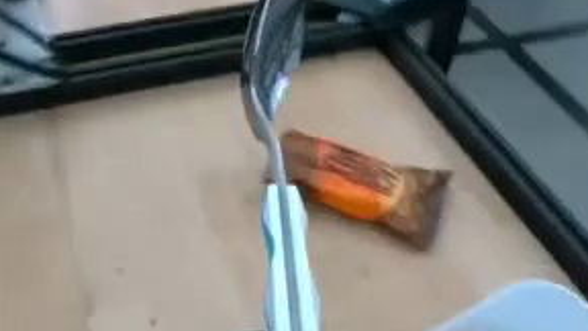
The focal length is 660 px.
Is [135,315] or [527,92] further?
[527,92]

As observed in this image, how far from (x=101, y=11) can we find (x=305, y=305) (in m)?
0.56

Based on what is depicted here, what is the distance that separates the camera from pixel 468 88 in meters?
2.08

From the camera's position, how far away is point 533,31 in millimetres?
2369

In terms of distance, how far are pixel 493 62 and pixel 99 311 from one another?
201.4cm

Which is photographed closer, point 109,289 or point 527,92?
point 109,289

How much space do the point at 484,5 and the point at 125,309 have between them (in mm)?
2312

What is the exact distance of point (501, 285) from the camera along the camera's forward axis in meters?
0.43

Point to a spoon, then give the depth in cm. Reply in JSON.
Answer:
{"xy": [276, 39], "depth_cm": 16.6}

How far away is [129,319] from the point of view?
1.255ft

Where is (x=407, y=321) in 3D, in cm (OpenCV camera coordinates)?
(6.8, 9.5, 40.0)

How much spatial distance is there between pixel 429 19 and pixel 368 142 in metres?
0.17

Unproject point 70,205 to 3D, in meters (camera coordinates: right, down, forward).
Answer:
(-0.155, 0.027, 0.446)

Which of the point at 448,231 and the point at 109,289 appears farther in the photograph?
the point at 448,231

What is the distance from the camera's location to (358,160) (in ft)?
1.54

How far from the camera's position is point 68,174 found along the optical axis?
1.533ft

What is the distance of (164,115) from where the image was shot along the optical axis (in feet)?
1.73

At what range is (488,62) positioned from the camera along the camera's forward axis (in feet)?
7.25
